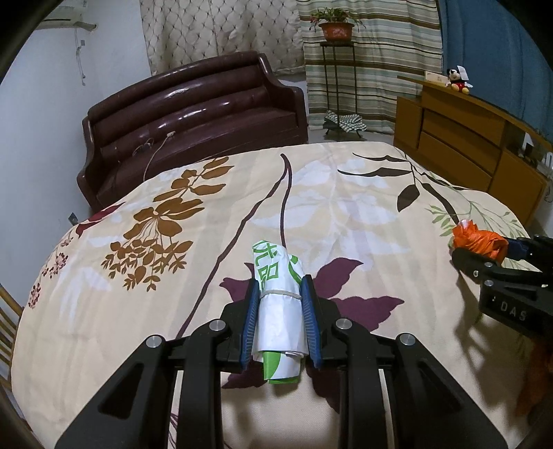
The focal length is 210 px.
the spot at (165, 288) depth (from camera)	164 millimeters
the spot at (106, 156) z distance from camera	1299 millimeters
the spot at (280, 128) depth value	1549 millimeters
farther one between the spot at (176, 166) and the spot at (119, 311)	the spot at (176, 166)
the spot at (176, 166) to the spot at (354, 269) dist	1450 millimeters
